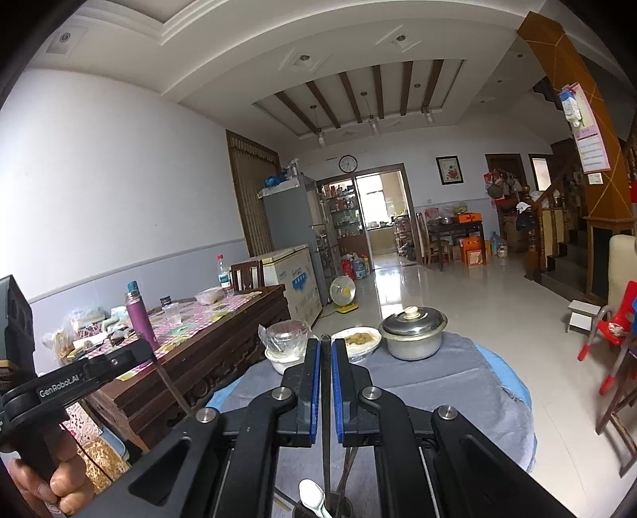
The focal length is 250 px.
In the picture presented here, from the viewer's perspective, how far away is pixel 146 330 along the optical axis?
0.595 meters

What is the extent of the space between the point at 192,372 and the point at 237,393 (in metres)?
0.159

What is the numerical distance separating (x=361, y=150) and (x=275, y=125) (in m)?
2.017

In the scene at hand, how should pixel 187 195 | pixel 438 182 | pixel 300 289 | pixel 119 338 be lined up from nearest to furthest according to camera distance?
1. pixel 119 338
2. pixel 187 195
3. pixel 300 289
4. pixel 438 182

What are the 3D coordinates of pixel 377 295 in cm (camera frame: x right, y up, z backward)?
(75.2, -20.6, -334.2)

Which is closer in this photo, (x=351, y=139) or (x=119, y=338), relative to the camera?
(x=119, y=338)

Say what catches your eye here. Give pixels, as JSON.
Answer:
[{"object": "white spoon", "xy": [313, 496]}]

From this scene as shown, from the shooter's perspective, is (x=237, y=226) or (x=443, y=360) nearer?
(x=443, y=360)

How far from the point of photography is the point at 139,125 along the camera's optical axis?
1277 mm

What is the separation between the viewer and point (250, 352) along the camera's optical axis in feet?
3.011

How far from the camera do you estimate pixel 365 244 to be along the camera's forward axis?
488.3 cm

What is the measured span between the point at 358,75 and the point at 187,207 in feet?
8.042

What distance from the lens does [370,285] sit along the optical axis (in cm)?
390.6

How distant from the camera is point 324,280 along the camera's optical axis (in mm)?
3251

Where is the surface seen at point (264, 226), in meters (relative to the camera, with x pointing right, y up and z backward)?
(-0.805, 0.755, -3.253)

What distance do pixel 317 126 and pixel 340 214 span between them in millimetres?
1928

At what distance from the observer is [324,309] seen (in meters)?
3.285

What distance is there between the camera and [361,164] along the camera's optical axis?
4493mm
